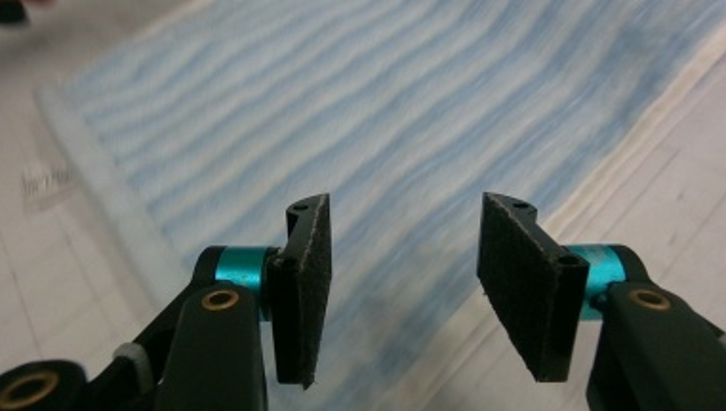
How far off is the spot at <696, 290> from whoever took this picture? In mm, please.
122 mm
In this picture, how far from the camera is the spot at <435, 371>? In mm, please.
120 mm
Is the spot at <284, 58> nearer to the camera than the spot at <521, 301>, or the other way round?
the spot at <521, 301>
